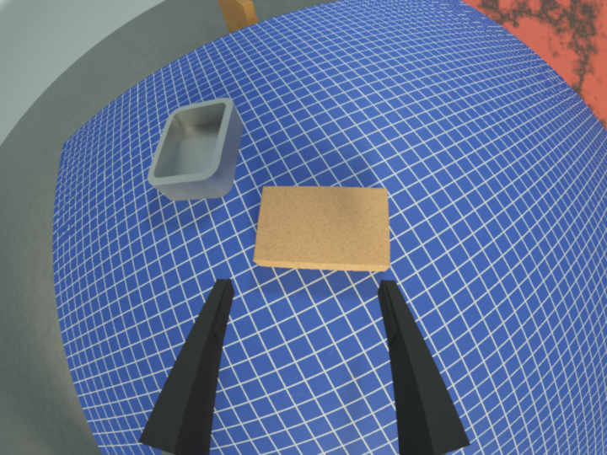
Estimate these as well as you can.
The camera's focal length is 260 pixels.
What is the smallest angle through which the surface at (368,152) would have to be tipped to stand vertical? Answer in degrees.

90

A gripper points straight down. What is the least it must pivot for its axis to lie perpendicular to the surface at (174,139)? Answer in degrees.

90

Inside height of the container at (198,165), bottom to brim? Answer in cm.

2.7

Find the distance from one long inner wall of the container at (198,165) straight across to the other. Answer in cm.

6.4

